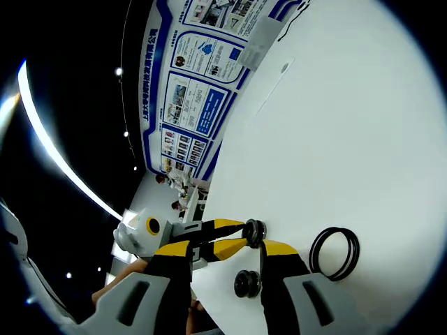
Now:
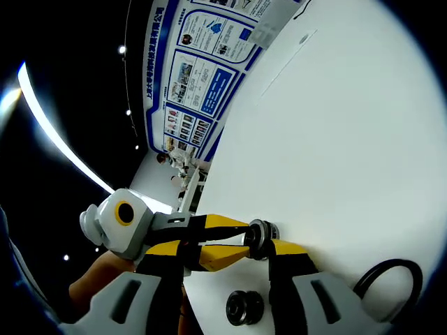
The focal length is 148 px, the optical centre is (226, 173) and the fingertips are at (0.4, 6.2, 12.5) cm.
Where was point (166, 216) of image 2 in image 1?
[182, 224]
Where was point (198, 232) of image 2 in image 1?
[208, 232]
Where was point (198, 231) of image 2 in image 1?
[208, 232]
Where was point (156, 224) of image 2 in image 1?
[175, 232]
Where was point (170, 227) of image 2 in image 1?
[187, 232]
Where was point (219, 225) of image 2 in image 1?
[224, 225]
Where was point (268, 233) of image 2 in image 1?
[259, 229]
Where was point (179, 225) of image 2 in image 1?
[195, 230]
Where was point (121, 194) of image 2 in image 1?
[148, 212]
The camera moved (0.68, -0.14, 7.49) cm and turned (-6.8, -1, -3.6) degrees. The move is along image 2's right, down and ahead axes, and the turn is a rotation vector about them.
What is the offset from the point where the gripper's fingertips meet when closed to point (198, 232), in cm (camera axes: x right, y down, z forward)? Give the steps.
Same point in image 1: (208, 232)
Lens distortion: small
Corrected for the turn = (208, 232) rotated by (6.8, 1, 3.6) degrees = (208, 211)
Shift in y = 211 - 232 = -21 px
Pixels from centre = 211 - 173 = 38 px
Depth = (focal length · move down - pixels from centre · move ahead) / shift = (148 · (-0.14) - 38 · 7.49) / (-21) = (-20.72 - 284.62) / (-21) = -305.34 / (-21) = 14.5 cm
Right of the camera ≈ -3.0 cm
Down from the camera ≈ 6.3 cm
From the fingertips = (right, down, depth) - fingertips = (-3.0, 6.3, 14.5) - (0.4, 6.2, 12.5) = (-3.4, 0.1, 2.0) cm
Would closing now pinch that exact spot? no
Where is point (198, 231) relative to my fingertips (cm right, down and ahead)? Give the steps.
Same point in image 1: (208, 232)
Lens distortion: small
Corrected for the turn = (208, 232) rotated by (6.8, 1, 3.6) degrees = (208, 211)
Shift in y = 211 - 231 = -20 px
Pixels from centre = 211 - 173 = 38 px
Depth = (focal length · move down - pixels from centre · move ahead) / shift = (148 · (-0.14) - 38 · 7.49) / (-20) = (-20.72 - 284.62) / (-20) = -305.34 / (-20) = 15.3 cm
Right of the camera ≈ -3.1 cm
Down from the camera ≈ 6.5 cm
From the fingertips = (right, down, depth) - fingertips = (-3.1, 6.5, 15.3) - (0.4, 6.2, 12.5) = (-3.5, 0.3, 2.8) cm
Would closing now pinch that exact spot? no
